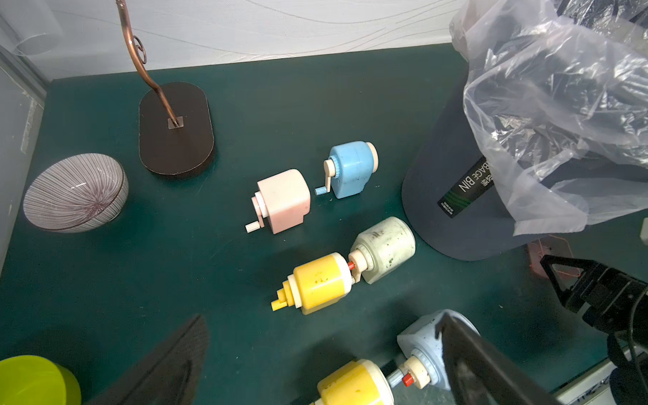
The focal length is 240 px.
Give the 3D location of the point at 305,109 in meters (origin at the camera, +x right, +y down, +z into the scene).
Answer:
(-0.039, -0.185, 0.505)

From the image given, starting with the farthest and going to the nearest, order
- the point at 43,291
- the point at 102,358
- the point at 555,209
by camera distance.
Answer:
the point at 43,291 → the point at 102,358 → the point at 555,209

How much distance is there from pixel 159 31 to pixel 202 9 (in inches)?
3.79

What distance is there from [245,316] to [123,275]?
174mm

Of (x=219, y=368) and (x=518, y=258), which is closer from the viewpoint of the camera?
(x=219, y=368)

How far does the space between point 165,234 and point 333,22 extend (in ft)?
1.797

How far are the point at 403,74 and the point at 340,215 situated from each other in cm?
40.7

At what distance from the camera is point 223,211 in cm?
38.6

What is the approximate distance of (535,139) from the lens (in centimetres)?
18.1

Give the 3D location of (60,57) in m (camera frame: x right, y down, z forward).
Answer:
(-0.497, -0.257, 0.443)

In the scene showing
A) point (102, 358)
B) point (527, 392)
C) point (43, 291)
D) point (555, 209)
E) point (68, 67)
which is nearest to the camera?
point (527, 392)

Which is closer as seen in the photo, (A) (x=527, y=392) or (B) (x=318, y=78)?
(A) (x=527, y=392)

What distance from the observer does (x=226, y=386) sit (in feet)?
0.952

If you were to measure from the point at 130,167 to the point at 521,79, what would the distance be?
20.37 inches

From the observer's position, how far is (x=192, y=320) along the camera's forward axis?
8.5 cm

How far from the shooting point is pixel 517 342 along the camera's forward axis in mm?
349

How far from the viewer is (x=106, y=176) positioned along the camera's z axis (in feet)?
1.161

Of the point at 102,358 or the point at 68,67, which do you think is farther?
the point at 68,67

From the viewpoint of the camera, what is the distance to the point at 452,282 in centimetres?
37.7

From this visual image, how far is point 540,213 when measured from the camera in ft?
0.693

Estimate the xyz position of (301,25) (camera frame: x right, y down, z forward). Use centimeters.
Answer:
(-5.1, -37.9, 53.8)

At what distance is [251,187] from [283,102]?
204mm

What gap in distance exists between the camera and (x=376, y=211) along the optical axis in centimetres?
41.8
